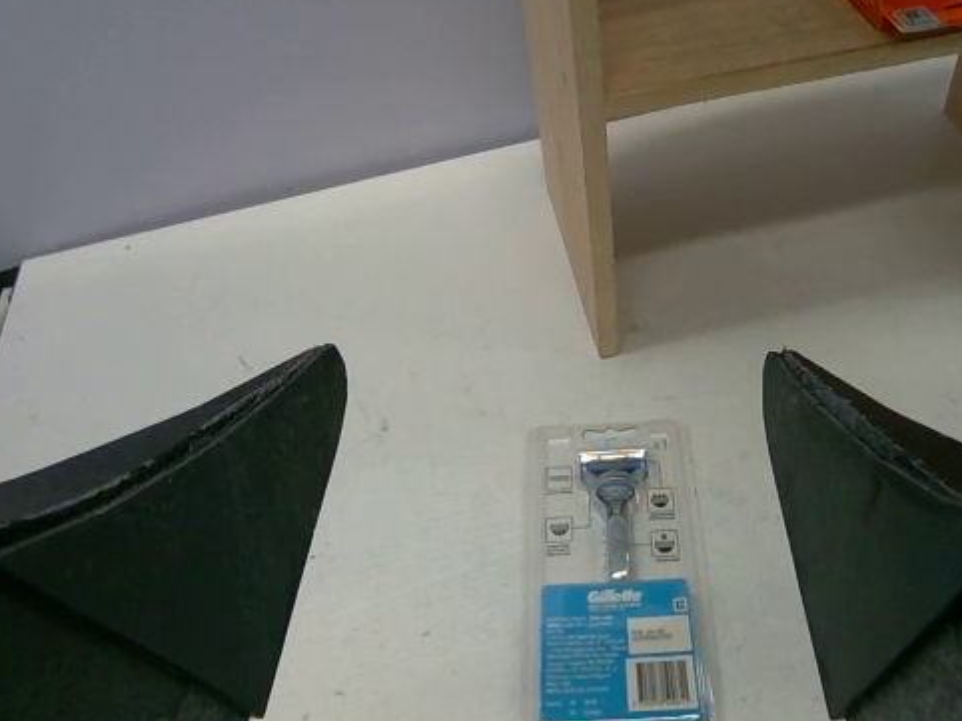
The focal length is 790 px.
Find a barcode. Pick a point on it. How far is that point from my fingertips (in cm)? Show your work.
Where the fingertips would meet: at (555, 364), depth ≈ 14.9 cm
Barcode: at (659, 684), depth ≈ 38.6 cm
Ahead = object depth − fingertip depth = 38.6 − 14.9 = 23.7 cm
Right of the fingertips ≈ 4.3 cm
Down from the fingertips ≈ 18.6 cm
Total distance = √(ahead² + right² + down²) = √(23.7² + 4.3² + 18.6²) = 30.4 cm
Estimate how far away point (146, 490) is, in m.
0.083
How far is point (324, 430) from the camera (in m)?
0.137
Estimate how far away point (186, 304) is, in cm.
62.6
